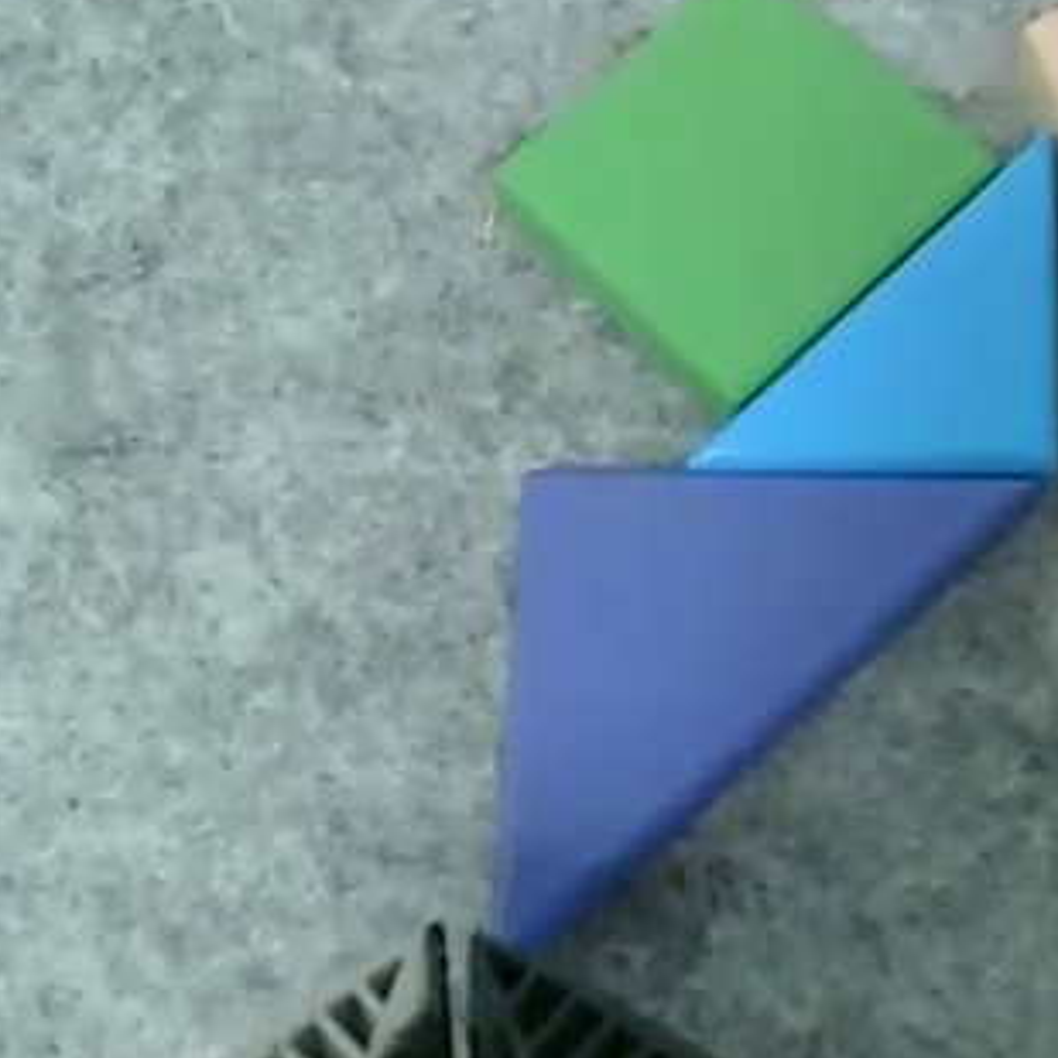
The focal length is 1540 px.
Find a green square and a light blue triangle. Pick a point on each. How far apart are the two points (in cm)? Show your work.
Green square: pixel (737, 172), depth ≈ 14.9 cm
Light blue triangle: pixel (939, 354), depth ≈ 14.2 cm
Offset in the image plane ≈ 2.6 cm
Depth offset = 14.9 − 14.2 = 0.7 cm
Total distance = √(offset in the image plane² + depth offset²) = √(2.6² + 0.7²) = 2.7 cm
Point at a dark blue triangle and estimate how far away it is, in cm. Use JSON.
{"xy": [700, 641], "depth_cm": 13.9}
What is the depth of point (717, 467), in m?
0.143
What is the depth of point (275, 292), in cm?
16.3
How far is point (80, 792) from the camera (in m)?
0.153
